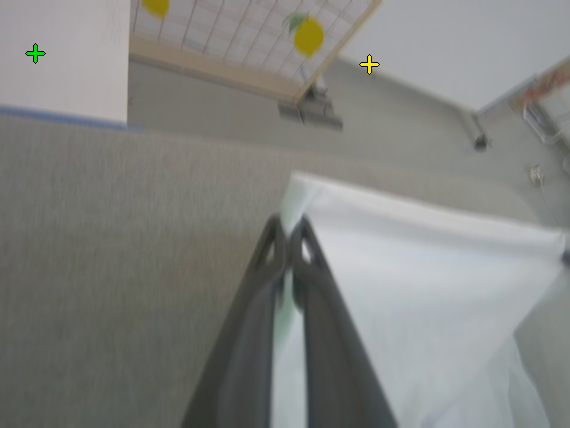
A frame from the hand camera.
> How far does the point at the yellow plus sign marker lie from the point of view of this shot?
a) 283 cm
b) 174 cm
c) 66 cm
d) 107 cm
d
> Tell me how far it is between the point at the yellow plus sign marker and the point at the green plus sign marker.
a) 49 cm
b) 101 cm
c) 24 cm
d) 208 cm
b
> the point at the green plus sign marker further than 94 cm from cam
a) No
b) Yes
a
